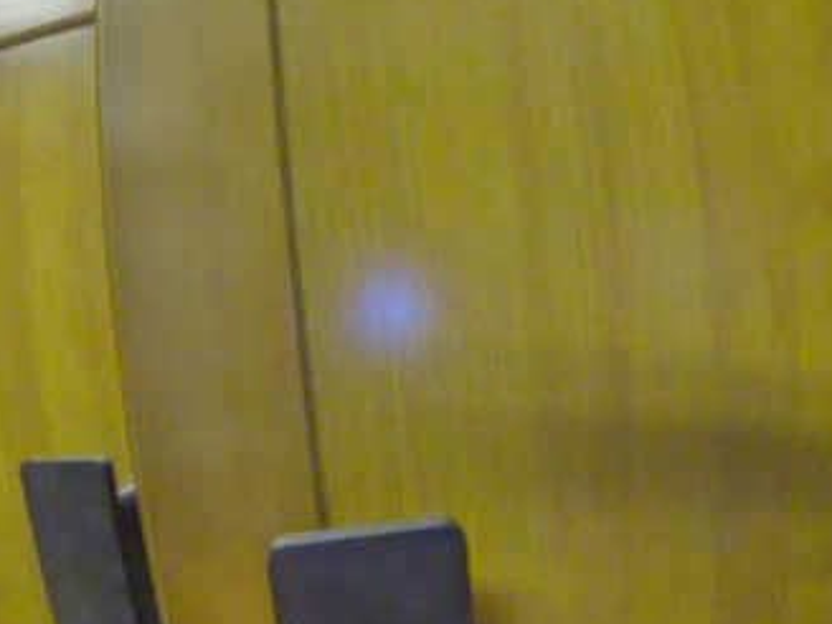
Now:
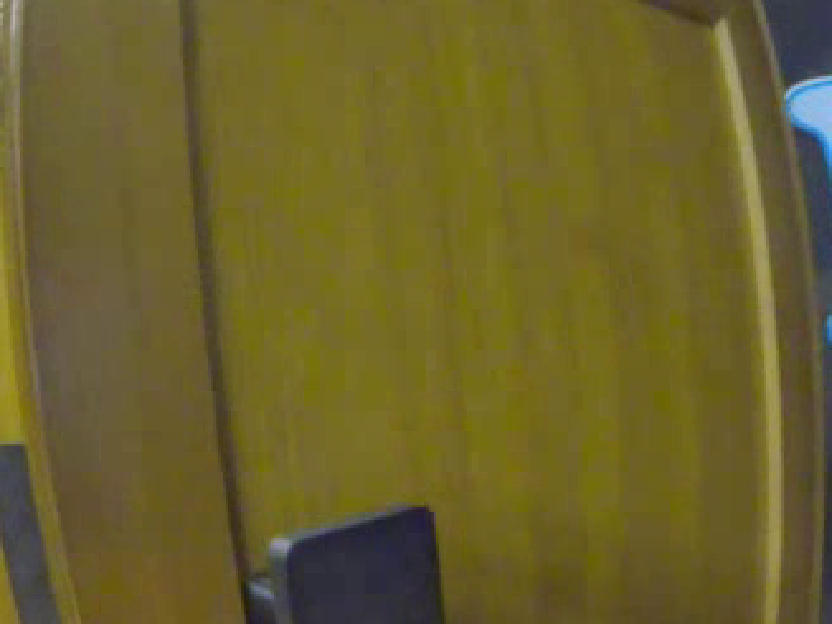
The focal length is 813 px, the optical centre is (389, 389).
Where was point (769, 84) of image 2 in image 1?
out of view
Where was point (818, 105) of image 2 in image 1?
out of view
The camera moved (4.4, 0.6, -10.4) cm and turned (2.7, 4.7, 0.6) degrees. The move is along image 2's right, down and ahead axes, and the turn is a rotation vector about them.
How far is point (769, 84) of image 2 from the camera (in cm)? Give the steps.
Match in image 1: out of view, so can't triangulate
Depth ≈ 29.7 cm
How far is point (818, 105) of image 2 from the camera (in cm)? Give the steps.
Match in image 1: out of view, so can't triangulate
Depth ≈ 67.7 cm
